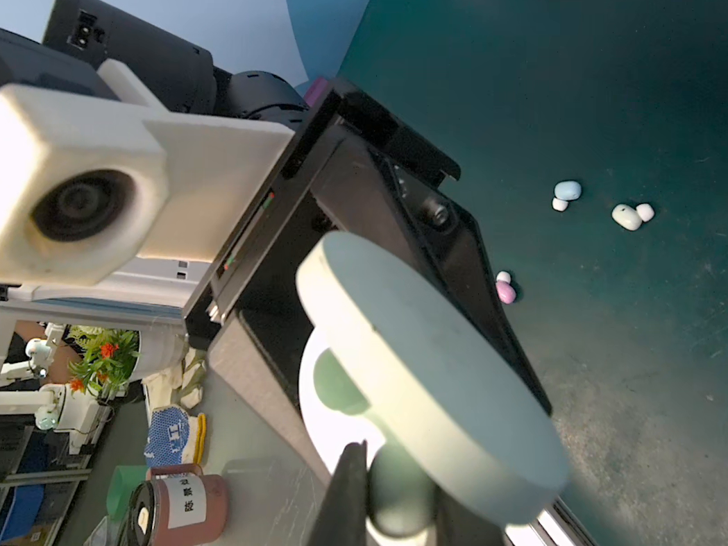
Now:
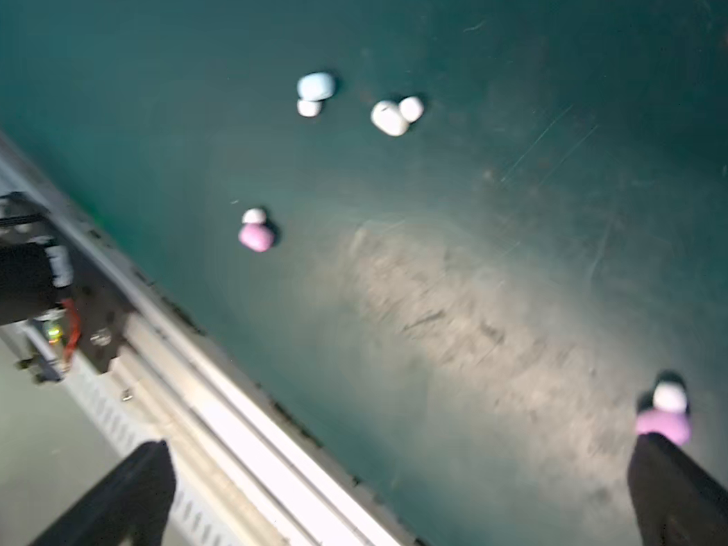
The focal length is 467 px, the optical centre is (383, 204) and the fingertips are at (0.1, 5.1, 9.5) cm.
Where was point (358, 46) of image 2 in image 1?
[603, 165]
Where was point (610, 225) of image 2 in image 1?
out of view
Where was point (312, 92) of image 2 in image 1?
[564, 194]
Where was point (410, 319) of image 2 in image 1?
[628, 374]
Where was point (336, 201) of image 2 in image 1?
[573, 274]
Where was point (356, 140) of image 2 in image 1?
[594, 231]
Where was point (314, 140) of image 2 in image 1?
[560, 228]
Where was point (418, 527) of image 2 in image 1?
out of view
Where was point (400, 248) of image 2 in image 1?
[625, 315]
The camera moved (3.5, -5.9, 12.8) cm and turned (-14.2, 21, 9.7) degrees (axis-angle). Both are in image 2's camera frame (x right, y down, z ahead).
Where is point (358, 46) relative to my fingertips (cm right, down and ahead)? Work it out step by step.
Same point in image 1: (603, 165)
Lens distortion: small
With the camera's turn undone = (603, 165) rotated by (14.2, -21, -9.7) degrees = (405, 30)
Shift in x = 405 − 358 = 47 px
Pixels from centre = 405 − 383 = 22 px
Depth = (focal length × move right − pixels from centre × move ahead) ÷ shift = (467 × 3.5 − 22 × 12.8) ÷ 47 = (1634.5 − 281.6) ÷ 47 = 1352.9 ÷ 47 = 28.8 cm
Right of the camera ≈ -1.5 cm
Down from the camera ≈ -9.0 cm
From the fingertips = (right, down, depth) − fingertips = (-1.5, -9.0, 28.8) − (0.1, 5.1, 9.5) = (-1.6, -14.1, 19.3) cm
Between the fingers? no
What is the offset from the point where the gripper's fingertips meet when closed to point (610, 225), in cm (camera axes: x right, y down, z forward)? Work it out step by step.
Same point in image 1: out of view, so can't triangulate
Depth ≈ 21.7 cm
Right of the camera = (x − centre x) × depth ÷ focal length = (610 − 383) × 21.7 ÷ 467 = 10.5 cm
Down from the camera = (y − centre y) × depth ÷ focal length = (225 − 204) × 21.7 ÷ 467 = 1.0 cm
From the fingertips = (right, down, depth) − fingertips = (10.5, 1.0, 21.7) − (0.1, 5.1, 9.5) = (10.4, -4.1, 12.2) cm
Between the fingers? no
